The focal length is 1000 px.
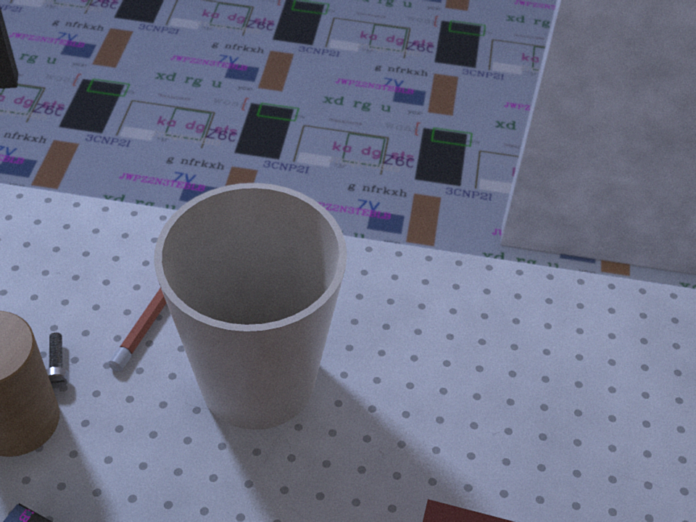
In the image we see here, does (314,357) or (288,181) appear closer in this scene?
(314,357)

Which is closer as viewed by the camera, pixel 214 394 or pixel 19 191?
pixel 214 394

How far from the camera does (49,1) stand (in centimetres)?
213.1

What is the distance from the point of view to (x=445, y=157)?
188.5cm

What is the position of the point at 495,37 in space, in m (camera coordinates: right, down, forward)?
(0.311, -0.472, 2.119)

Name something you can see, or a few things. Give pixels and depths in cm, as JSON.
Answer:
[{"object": "cup", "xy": [251, 281], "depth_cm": 45.5}]

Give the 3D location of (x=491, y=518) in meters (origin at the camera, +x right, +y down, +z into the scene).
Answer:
(0.054, 0.096, 0.374)

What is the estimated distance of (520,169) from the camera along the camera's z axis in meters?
1.604

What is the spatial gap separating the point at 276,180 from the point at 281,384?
1430 millimetres

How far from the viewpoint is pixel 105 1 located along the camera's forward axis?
2.140 metres

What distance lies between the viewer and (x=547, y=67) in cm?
144.3

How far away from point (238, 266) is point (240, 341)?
74 mm

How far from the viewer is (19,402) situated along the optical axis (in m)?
0.410

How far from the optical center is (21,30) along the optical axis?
2068 mm

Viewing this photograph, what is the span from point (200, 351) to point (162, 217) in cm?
14.7

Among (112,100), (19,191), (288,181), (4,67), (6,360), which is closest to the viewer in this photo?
(4,67)

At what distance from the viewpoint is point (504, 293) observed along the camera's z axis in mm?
505

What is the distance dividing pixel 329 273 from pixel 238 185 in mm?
53
